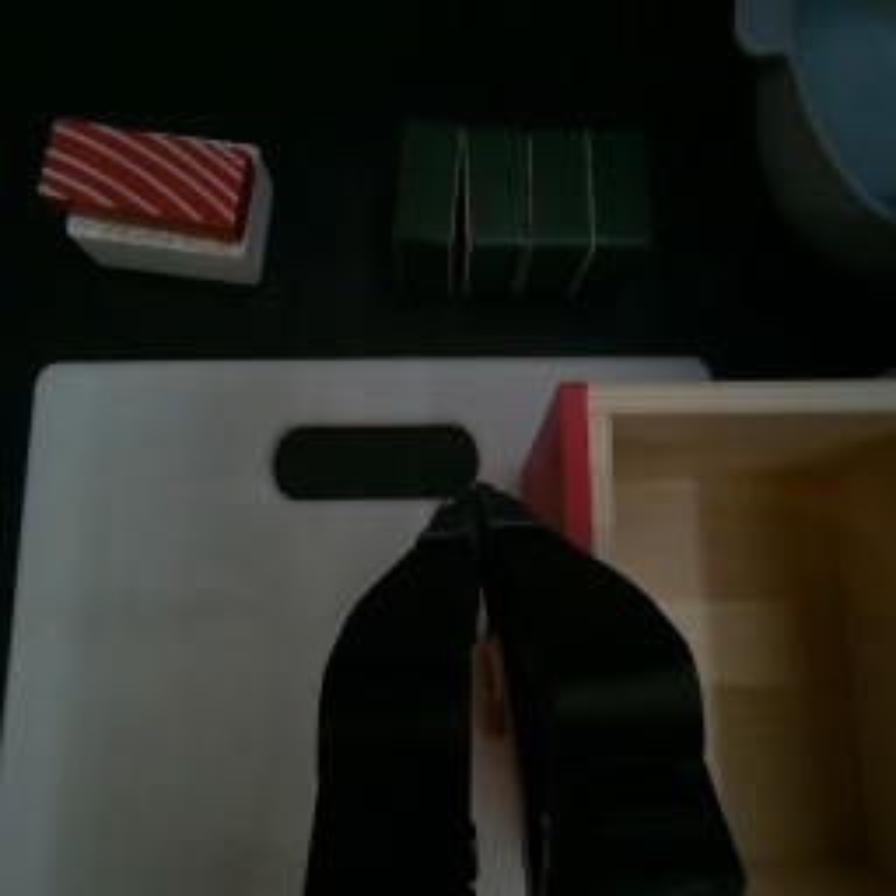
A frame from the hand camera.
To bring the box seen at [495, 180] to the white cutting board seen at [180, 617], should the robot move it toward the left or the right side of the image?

Left

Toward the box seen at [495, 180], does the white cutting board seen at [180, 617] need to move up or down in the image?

Up

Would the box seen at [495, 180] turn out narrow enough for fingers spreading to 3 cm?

Yep

